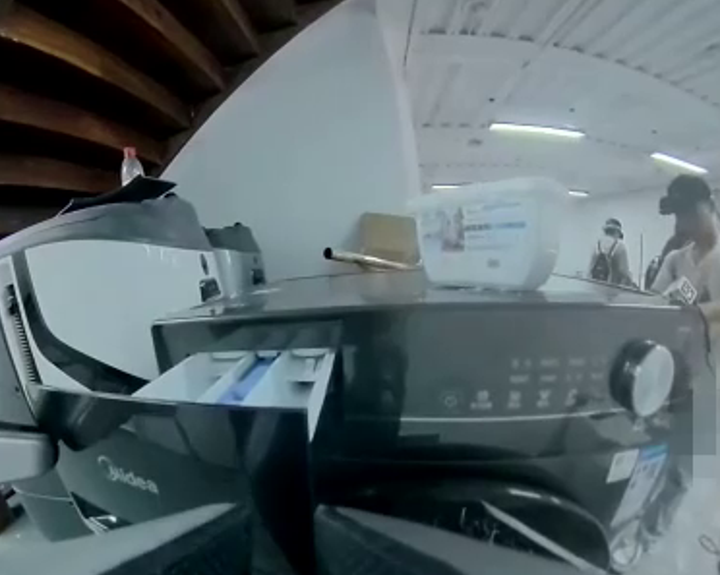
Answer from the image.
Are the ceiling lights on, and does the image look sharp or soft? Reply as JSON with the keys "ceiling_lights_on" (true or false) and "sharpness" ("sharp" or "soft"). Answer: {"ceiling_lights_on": true, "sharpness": "soft"}
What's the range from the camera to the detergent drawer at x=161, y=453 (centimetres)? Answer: Around 8.6 cm.
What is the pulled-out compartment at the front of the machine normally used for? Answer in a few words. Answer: Holding laundry detergent
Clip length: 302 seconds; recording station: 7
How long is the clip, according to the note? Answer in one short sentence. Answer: The clip is 302 seconds long.
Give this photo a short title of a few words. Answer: Gripper view of a household appliance
